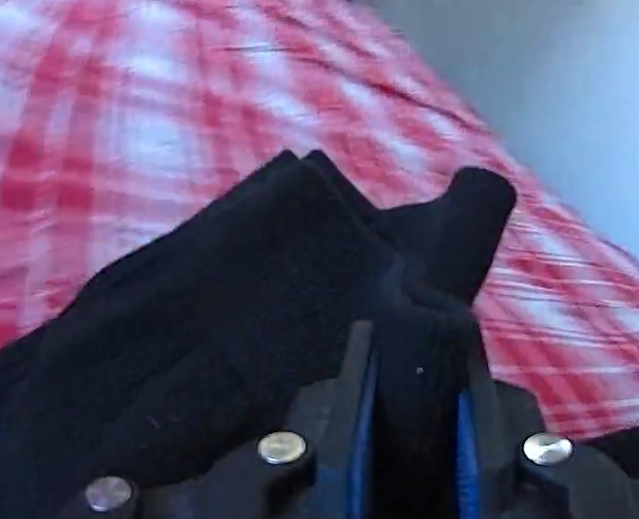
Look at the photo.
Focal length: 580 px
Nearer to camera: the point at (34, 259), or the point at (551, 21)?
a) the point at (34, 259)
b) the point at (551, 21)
a)
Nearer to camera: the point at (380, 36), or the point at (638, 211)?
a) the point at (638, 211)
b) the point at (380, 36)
b)
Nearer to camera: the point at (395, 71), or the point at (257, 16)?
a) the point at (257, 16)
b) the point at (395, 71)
a)
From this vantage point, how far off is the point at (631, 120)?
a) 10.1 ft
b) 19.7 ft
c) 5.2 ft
c)
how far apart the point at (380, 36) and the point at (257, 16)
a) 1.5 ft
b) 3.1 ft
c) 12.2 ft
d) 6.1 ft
a)
